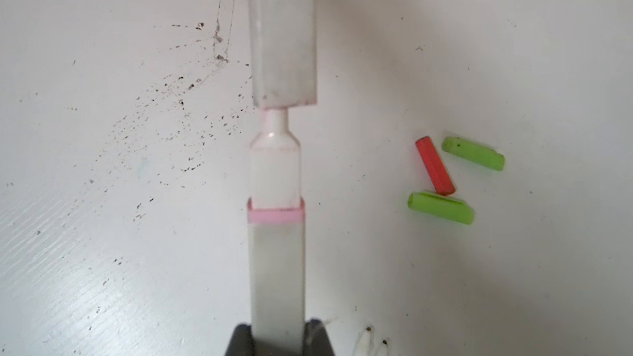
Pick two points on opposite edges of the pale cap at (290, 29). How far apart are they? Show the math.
Real span ≈ 1.3 cm
Edges: (250, 31), (315, 29)
Span in the image = √((315 − 250)² + (31 − 29)²) = 65 px
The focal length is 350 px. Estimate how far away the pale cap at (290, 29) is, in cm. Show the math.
Depth = focal length × real span ÷ span in the image = 350 × 1.3 ÷ 65 = 7.0 cm
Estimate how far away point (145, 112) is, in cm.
26.0
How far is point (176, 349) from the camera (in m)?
0.219
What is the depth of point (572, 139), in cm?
27.5
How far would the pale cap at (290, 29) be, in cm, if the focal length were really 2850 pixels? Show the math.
Depth = focal length × real span ÷ span in the image = 2850 × 1.3 ÷ 65 = 57.0 cm
